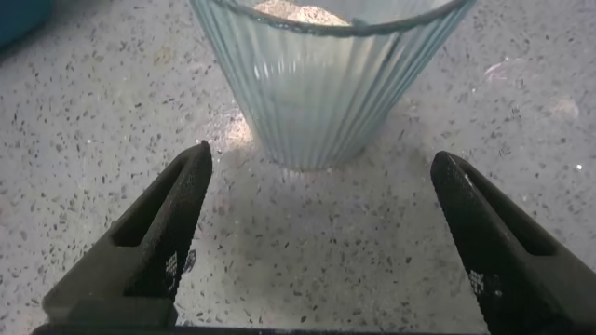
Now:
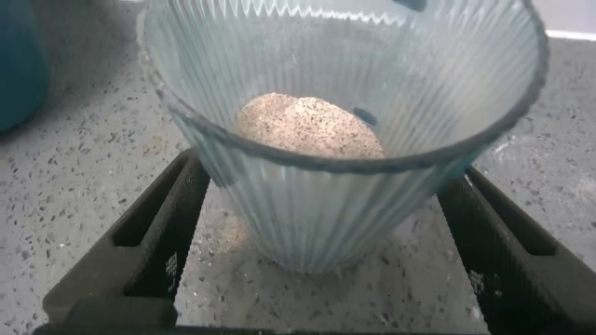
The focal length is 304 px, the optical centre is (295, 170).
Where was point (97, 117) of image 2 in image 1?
[106, 26]
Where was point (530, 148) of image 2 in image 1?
[520, 69]
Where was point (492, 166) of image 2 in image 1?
[481, 85]
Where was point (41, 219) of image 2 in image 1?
[67, 118]
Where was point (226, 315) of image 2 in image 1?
[233, 201]
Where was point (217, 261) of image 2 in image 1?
[224, 158]
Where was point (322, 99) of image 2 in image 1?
[323, 9]
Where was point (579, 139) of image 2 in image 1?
[570, 62]
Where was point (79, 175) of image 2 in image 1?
[96, 81]
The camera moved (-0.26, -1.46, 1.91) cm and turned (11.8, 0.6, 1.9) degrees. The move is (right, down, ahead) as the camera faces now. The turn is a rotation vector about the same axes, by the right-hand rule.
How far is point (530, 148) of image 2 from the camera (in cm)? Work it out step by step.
Match in image 1: (520, 69)
Lens distortion: small
Without the rotation = (520, 69) rotated by (-11.8, -0.6, -1.9) degrees = (502, 129)
Parallax in x = 502 − 530 = -28 px
Pixels from centre = 502 − 295 = 207 px
Depth = (focal length × move right − pixels from centre × move ahead) / parallax = (304 × (-0.26) − 207 × 1.91) / (-28) = (-79.04 − 395.37) / (-28) = -474.41 / (-28) = 16.9 cm
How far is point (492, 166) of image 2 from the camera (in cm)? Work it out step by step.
Match in image 1: (481, 85)
Lens distortion: small
Without the rotation = (481, 85) rotated by (-11.8, -0.6, -1.9) degrees = (468, 144)
Parallax in x = 468 − 492 = -24 px
Pixels from centre = 468 − 295 = 173 px
Depth = (focal length × move right − pixels from centre × move ahead) / parallax = (304 × (-0.26) − 173 × 1.91) / (-24) = (-79.04 − 330.43) / (-24) = -409.47 / (-24) = 17.1 cm
